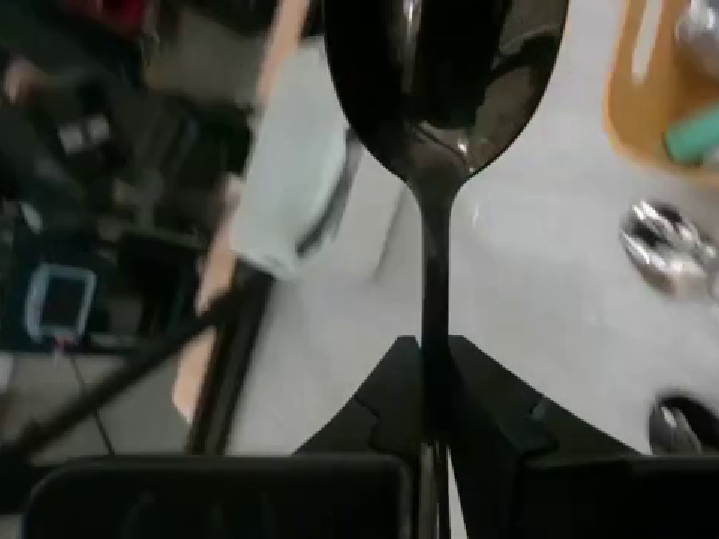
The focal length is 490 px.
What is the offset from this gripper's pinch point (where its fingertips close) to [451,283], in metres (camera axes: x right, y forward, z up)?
(0.054, 0.254, 0.008)

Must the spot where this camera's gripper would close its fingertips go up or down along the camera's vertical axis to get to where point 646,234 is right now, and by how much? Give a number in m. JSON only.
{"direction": "up", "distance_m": 0.038}

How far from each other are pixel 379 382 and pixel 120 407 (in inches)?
145.10

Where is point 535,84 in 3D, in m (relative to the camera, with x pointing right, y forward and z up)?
(0.036, 0.098, 0.038)

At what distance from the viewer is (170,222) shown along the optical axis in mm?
2681

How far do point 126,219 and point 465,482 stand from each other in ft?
8.888

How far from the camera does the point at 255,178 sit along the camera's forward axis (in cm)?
47.3

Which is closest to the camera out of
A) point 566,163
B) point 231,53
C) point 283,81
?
point 566,163

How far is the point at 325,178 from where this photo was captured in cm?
49.7

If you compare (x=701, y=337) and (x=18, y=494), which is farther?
(x=18, y=494)

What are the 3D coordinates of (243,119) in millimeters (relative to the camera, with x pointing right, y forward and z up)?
(-118, 499, 153)

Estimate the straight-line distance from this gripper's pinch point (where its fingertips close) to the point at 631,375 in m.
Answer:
0.204

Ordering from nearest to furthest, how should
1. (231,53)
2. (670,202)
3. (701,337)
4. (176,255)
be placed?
(701,337) → (670,202) → (176,255) → (231,53)

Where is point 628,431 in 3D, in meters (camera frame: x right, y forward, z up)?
(0.146, 0.254, -0.088)

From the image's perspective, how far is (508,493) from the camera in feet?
0.202

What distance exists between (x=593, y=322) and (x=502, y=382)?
230 millimetres

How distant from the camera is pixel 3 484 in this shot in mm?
434

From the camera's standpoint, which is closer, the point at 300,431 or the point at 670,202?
the point at 670,202

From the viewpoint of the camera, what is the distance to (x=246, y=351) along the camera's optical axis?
55.6cm

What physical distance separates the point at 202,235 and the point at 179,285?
0.976 feet

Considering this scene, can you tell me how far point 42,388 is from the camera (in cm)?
427.5

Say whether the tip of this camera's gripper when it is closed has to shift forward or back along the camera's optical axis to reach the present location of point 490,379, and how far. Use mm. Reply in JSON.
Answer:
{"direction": "back", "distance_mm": 28}

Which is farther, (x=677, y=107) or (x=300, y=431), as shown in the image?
(x=300, y=431)

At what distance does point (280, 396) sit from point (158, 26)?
12.208ft

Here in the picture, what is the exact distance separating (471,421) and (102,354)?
277.0cm

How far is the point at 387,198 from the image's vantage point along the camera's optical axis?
40.5 centimetres

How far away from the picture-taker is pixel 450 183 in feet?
0.319
